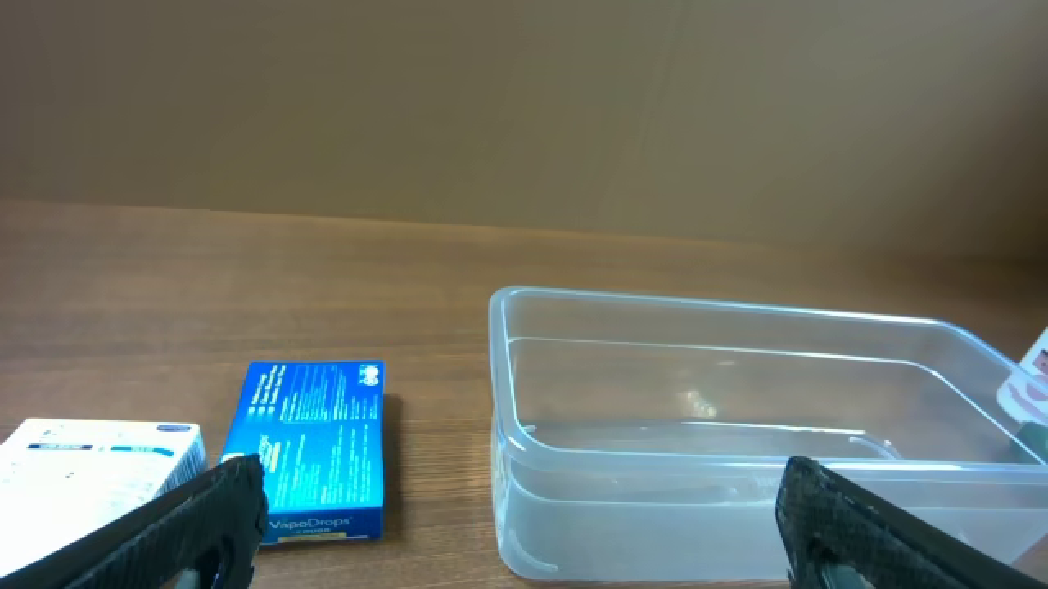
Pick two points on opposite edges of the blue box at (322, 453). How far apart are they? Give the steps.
Real span ~ 7.7 cm
Edge pixels: (223, 453), (383, 453)
Span in pixels = 383 - 223 = 160 px
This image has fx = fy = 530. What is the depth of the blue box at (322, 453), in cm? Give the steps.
Depth = focal length * real span / span in pixels = 530 * 7.7 / 160 = 25.5 cm
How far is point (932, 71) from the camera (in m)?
0.621
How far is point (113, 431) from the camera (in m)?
0.250
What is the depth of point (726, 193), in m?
0.661
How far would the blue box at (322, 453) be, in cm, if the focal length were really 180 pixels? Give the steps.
Depth = focal length * real span / span in pixels = 180 * 7.7 / 160 = 8.7 cm
